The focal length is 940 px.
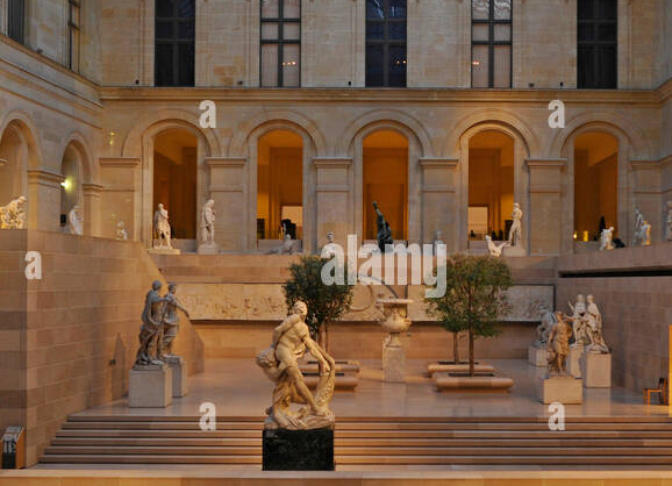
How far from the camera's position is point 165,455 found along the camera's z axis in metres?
14.5

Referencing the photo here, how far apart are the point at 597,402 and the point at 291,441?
7.60 m

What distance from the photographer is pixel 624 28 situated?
3421cm

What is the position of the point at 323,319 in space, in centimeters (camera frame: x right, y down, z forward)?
(-27, 177, 2166)

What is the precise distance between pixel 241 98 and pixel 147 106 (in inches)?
134

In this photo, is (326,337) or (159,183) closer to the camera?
(326,337)

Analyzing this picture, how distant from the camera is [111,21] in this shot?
35.2 m

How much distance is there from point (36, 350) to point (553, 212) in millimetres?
23193

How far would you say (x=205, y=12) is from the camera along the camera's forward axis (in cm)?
3500

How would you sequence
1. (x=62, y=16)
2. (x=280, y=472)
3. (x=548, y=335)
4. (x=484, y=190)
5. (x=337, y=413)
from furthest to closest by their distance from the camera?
1. (x=484, y=190)
2. (x=62, y=16)
3. (x=548, y=335)
4. (x=337, y=413)
5. (x=280, y=472)

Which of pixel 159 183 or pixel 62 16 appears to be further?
pixel 159 183

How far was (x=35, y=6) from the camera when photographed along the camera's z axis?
97.9 feet

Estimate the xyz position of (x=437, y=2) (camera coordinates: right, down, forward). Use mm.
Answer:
(3724, -8632, 34697)

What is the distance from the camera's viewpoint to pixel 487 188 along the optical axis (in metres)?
42.4

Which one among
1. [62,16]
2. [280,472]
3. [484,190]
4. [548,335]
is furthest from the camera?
[484,190]

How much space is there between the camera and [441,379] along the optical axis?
1923 cm

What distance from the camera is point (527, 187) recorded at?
3372 cm

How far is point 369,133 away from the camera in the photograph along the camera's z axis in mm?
34779

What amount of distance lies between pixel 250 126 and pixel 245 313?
1042 centimetres

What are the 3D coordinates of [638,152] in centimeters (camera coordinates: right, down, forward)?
(1082, -319, 3337)

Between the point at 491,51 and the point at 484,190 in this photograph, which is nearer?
the point at 491,51

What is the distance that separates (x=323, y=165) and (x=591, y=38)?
10.9 metres

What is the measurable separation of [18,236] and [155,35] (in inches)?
895
